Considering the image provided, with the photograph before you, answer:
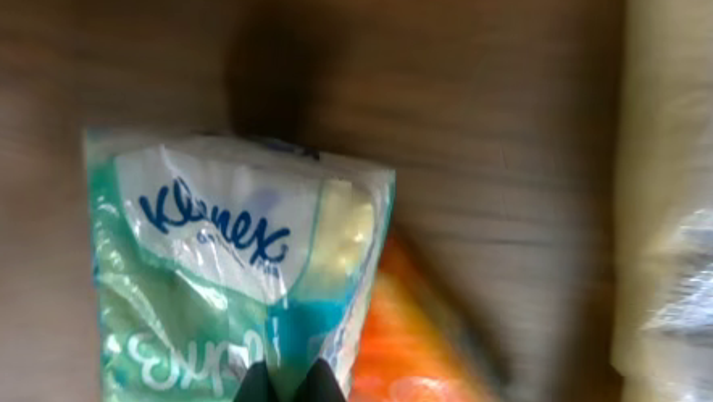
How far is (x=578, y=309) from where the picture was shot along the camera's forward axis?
135mm

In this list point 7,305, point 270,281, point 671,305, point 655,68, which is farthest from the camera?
point 7,305

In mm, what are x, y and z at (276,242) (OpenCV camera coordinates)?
(-13, 7, 82)

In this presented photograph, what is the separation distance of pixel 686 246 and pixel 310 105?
88mm

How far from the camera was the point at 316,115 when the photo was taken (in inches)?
4.62

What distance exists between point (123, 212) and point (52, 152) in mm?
60

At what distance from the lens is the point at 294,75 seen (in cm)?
11.4

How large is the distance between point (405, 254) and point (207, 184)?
0.062m

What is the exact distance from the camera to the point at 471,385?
12.3 cm

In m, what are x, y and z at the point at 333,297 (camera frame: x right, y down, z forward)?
(-0.004, 0.015, 0.083)

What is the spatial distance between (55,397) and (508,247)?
16.1 cm

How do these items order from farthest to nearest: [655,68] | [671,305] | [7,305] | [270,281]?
[7,305], [671,305], [655,68], [270,281]

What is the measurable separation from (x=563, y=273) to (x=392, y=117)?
0.186ft

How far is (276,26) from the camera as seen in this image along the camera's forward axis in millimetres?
109

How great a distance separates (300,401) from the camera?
82mm

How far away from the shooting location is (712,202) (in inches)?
4.70

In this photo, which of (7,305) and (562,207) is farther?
(7,305)

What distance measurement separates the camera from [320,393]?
78mm

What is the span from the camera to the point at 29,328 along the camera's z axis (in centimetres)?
16.0

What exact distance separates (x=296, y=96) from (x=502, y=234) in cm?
5.8

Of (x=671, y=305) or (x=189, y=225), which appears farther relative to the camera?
(x=671, y=305)

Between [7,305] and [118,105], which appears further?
[7,305]

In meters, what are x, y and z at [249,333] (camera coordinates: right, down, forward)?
(-0.018, 0.022, 0.087)
